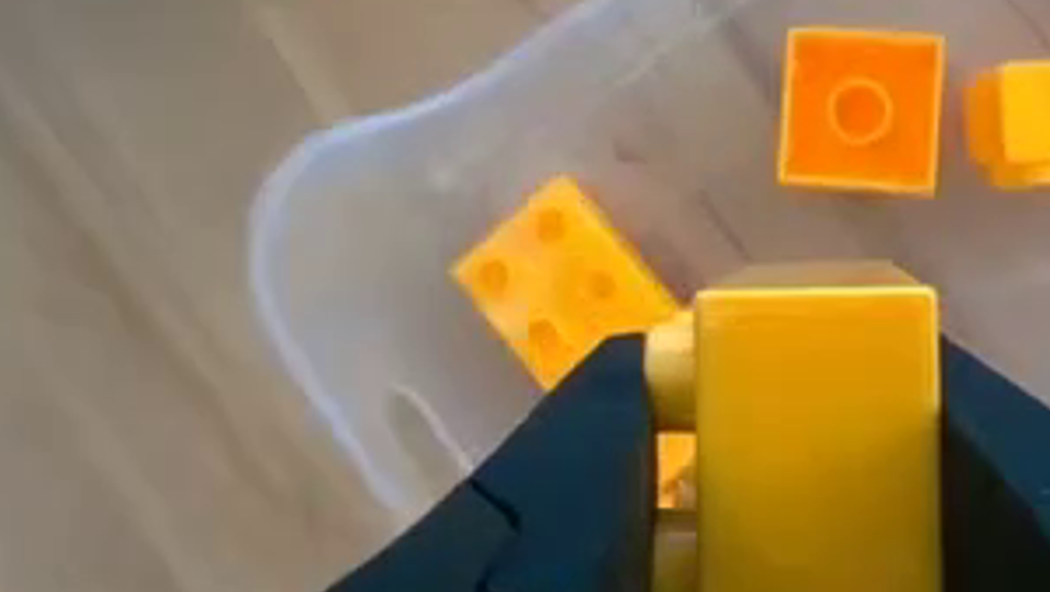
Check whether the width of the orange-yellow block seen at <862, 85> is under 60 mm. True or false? True.
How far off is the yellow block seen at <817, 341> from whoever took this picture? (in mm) 88 mm.
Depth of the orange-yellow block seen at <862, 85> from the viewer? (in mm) 234 mm.
